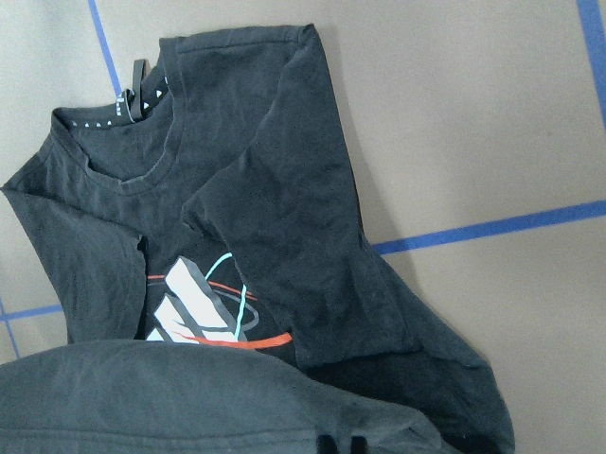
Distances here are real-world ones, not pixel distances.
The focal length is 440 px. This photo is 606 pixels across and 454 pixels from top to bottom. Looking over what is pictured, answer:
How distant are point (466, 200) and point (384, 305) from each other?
10.3cm

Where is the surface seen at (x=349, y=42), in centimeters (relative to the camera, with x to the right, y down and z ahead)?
(3.4, -13.5, 32.2)

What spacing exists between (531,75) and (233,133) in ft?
0.746

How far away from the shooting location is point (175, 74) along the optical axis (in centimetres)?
39.4

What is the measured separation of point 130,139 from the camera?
0.450 meters

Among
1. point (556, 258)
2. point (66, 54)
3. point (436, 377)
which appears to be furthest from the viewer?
point (66, 54)

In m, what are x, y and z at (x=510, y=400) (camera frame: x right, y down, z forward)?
(0.150, 0.127, 0.317)

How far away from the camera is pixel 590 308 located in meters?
0.281

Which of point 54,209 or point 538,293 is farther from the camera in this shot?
point 54,209

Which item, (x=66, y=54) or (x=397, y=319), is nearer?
(x=397, y=319)

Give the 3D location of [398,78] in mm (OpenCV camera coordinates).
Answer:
(67, -105, 311)

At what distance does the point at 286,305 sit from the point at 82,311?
1.015 ft

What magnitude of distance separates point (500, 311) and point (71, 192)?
475 mm

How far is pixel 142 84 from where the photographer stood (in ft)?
1.387

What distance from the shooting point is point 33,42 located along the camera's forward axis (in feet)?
1.627

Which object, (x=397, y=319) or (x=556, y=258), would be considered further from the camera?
(x=397, y=319)

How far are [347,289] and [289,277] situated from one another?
0.056 m

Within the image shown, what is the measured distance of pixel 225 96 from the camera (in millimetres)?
371

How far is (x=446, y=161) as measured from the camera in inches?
12.05

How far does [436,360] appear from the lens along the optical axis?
337 millimetres

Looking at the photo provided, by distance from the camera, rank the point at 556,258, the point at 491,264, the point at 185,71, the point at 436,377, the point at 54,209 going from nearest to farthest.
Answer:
the point at 556,258, the point at 491,264, the point at 436,377, the point at 185,71, the point at 54,209

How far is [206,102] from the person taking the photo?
1.267ft

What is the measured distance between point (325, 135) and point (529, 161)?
5.57 inches
